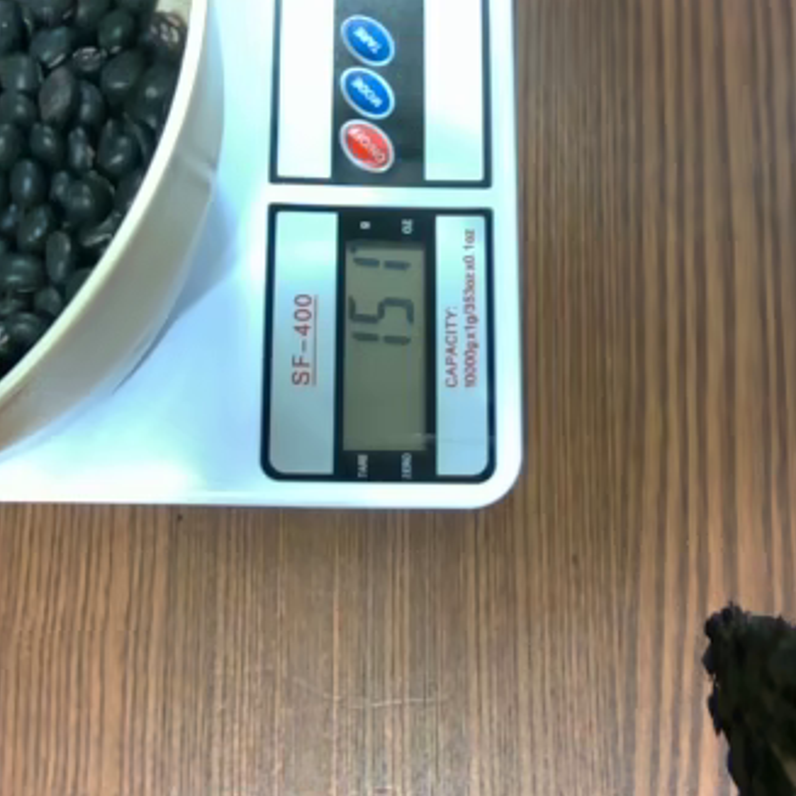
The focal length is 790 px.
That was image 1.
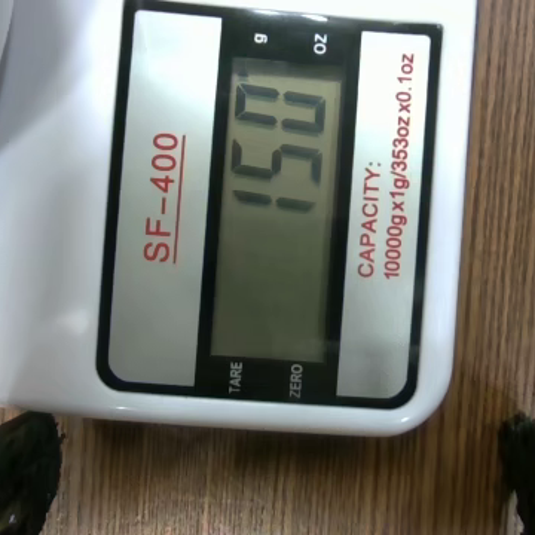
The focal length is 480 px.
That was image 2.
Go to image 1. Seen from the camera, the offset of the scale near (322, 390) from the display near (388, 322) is 16 millimeters to the left, 17 millimeters down and 3 millimeters back.
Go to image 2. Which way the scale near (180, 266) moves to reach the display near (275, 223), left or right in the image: right.
